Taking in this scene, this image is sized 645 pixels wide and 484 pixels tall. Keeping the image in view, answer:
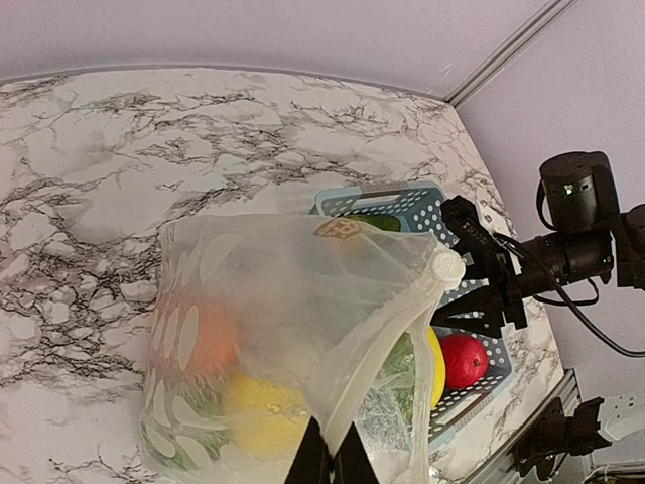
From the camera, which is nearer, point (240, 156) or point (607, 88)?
point (240, 156)

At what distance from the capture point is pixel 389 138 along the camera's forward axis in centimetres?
58.2

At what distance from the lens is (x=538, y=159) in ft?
2.122

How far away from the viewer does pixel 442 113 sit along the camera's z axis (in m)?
0.724

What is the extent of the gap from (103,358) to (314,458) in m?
0.298

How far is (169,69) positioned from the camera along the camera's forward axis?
1.390ft

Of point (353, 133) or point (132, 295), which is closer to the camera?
point (132, 295)

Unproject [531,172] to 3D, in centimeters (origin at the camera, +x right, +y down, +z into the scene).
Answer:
(46.0, -17.2, 66.6)

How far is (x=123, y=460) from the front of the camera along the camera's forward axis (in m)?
0.237

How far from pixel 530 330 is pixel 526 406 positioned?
0.508 ft

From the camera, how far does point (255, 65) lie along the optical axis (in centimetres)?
51.4

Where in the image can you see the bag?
[272, 333]

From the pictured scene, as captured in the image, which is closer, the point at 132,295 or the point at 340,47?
the point at 132,295

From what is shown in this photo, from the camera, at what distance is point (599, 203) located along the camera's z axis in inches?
9.24

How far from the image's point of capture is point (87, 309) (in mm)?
275

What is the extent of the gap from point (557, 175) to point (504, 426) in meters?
0.429

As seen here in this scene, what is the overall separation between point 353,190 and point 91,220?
0.294 meters

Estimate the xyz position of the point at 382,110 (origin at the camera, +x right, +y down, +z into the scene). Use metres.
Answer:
(0.102, -0.264, 0.609)
